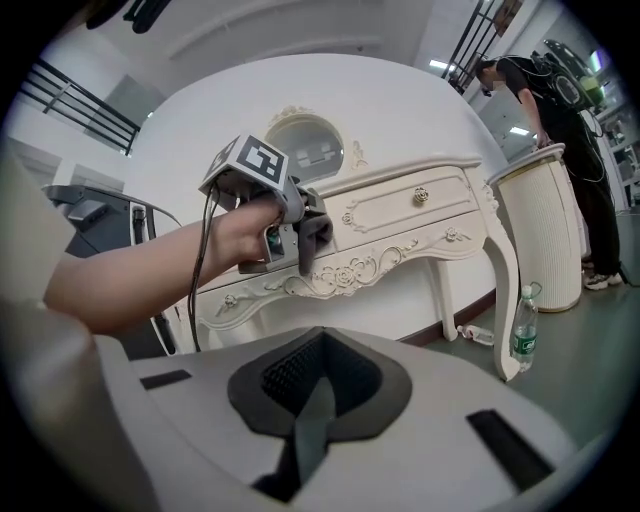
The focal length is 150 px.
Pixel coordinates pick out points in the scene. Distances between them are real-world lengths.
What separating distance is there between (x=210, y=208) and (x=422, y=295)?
2.850 ft

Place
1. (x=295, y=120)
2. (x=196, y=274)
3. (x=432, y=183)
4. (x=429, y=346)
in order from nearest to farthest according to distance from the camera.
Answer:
(x=196, y=274) → (x=432, y=183) → (x=429, y=346) → (x=295, y=120)

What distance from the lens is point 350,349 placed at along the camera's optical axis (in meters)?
0.076

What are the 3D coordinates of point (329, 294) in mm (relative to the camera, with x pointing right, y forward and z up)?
(11, 294, -78)

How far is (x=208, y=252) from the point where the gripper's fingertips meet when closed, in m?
0.135

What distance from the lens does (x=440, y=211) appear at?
0.270 meters

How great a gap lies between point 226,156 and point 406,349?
21.7 centimetres

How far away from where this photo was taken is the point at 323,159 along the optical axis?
0.755 meters

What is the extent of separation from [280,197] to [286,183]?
0.077 feet

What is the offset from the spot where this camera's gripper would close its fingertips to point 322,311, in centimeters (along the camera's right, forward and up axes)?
(0.1, 59.1, -21.7)

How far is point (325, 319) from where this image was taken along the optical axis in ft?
2.281

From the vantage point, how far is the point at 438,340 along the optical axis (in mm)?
633

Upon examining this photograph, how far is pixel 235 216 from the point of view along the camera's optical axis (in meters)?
0.159

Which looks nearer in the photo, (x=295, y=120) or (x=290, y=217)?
(x=290, y=217)

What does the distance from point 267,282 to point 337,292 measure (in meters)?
0.144

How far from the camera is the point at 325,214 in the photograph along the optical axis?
0.254 meters

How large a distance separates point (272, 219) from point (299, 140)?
2.889 feet

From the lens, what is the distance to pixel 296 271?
298 mm

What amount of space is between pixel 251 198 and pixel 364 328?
0.733 m

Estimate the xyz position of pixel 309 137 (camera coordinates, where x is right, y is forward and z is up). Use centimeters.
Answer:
(-8.5, 77.1, 70.4)

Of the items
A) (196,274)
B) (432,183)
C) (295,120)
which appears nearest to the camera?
(196,274)

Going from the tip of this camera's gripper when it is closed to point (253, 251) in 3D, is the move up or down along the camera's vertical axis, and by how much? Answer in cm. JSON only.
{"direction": "up", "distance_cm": 5.7}

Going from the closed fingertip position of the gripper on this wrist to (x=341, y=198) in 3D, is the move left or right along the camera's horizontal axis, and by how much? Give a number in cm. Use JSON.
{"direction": "right", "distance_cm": 4.5}

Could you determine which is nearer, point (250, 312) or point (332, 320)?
point (250, 312)

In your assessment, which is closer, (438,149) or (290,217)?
(290,217)

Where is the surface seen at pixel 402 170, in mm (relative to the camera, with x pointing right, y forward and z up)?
(168, 278, 181)

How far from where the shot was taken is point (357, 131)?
70.6cm
